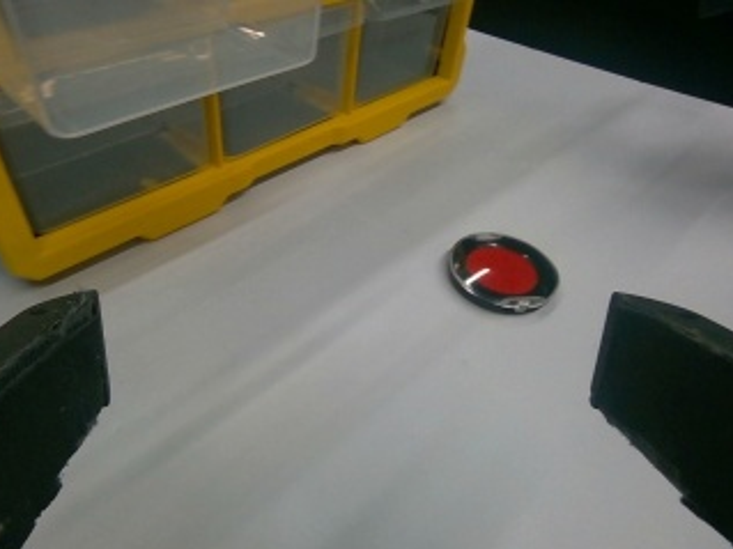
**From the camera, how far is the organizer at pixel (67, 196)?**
The camera is 268 millimeters from the organizer at pixel (67, 196).

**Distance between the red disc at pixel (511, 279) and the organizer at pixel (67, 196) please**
249 millimeters or so.

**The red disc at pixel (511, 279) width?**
Maybe 42 millimeters.

